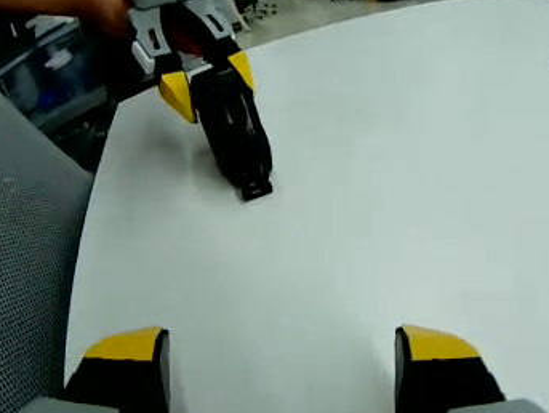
> Any idea how far the surface at (191, 192) is from the surface at (404, 216) (cm)? A rough figure will do.
about 17 centimeters
> What's the depth of the surface at (436, 132) in this frame (cm)? A rough figure will do.
about 26 centimeters
> Calculate the distance from the surface at (423, 103) to the surface at (176, 138). In cm, please. A rough figure will do.
about 27 centimeters
> Is the surface at (404, 216) less than 50 centimeters away from where the picture was taken?
yes
